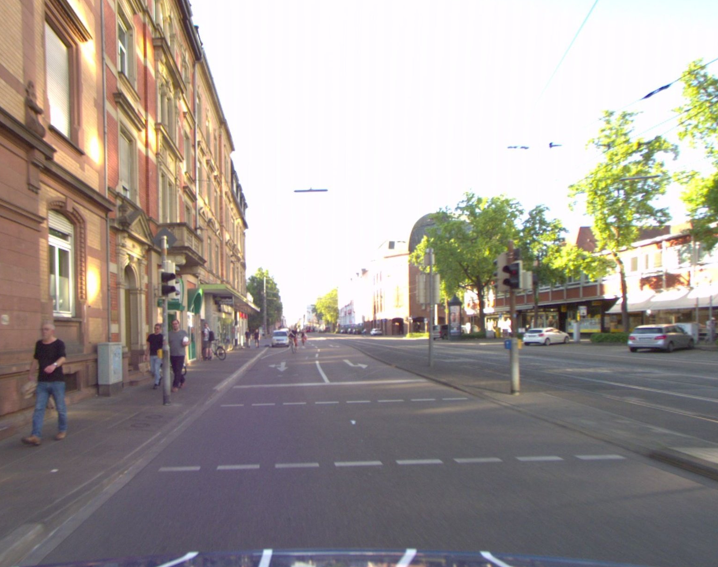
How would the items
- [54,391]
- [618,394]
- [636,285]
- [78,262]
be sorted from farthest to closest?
[636,285]
[618,394]
[78,262]
[54,391]

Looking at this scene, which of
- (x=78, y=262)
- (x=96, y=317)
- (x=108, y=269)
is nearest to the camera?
(x=78, y=262)

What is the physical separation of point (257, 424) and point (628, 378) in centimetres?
1186

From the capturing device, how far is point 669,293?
38407mm

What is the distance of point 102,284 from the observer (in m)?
9.53

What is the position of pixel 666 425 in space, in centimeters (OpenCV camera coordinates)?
(476, 235, 783)

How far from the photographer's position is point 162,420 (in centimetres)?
751

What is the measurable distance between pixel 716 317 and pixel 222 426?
141ft

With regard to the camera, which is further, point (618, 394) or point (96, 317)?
point (618, 394)

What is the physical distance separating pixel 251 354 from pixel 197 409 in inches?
765

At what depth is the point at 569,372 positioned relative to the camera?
52.3ft

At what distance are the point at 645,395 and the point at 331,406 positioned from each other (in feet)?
23.1

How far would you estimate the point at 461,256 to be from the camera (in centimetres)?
5238

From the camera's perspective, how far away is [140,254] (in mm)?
12152

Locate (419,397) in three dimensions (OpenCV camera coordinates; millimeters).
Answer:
(1346, 2820, 10706)

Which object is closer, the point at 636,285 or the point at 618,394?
the point at 618,394

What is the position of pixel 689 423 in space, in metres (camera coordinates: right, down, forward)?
(5.14, 2.34, 7.93)

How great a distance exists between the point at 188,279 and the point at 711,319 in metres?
39.6

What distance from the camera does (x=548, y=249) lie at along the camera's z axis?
45371mm

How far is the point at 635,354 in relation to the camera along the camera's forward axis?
28.3 metres

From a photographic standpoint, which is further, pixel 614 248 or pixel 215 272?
pixel 614 248

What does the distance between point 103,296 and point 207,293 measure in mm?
12330

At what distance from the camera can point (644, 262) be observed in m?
41.0
